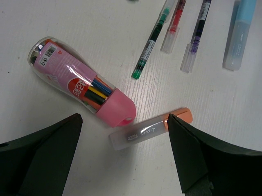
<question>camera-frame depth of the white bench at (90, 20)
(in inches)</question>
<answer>8.6 inches</answer>
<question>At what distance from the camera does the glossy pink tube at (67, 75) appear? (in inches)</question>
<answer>6.7 inches</answer>
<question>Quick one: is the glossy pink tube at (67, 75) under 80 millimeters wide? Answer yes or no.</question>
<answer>yes</answer>
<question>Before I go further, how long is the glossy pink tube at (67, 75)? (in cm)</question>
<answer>13.4 centimeters</answer>
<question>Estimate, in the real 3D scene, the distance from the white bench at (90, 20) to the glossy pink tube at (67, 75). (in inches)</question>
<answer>3.8 inches</answer>
